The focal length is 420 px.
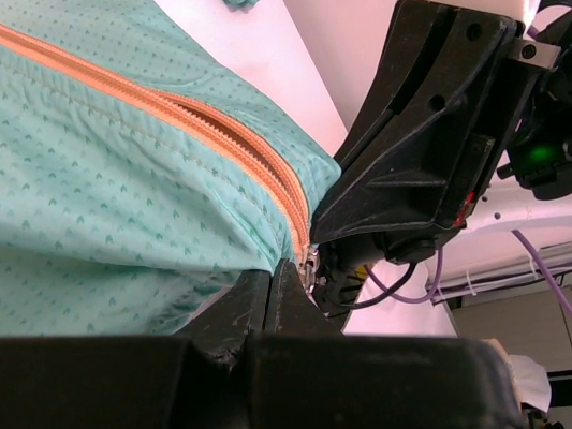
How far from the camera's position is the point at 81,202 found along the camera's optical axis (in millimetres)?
129

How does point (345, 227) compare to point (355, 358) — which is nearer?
point (355, 358)

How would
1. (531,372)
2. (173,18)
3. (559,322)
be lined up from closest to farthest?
(173,18) → (531,372) → (559,322)

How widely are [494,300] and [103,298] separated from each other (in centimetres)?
336.0

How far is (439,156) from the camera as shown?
205 millimetres

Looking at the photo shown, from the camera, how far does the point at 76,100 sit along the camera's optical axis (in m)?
0.138

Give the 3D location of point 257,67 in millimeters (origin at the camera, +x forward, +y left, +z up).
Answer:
(524, 36, 182)

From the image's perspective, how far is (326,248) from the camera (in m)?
0.491

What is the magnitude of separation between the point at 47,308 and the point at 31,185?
4.3 centimetres

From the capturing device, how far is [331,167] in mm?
176

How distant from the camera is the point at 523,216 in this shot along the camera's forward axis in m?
0.437

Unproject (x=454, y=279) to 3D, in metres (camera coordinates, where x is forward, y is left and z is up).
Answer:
(0.765, -0.309, -0.119)

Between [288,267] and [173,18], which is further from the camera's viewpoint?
[173,18]

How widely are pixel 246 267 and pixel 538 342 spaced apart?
10.701ft

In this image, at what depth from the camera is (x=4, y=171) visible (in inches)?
5.19

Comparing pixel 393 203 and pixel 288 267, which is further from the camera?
pixel 393 203

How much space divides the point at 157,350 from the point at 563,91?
0.270 meters

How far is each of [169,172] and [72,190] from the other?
31 millimetres

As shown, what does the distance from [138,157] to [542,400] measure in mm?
889

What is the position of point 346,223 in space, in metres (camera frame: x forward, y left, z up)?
(0.189, -0.027, -0.004)

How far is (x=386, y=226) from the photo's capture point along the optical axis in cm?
21.0

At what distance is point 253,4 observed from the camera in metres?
0.558

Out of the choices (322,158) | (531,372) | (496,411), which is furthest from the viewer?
(531,372)
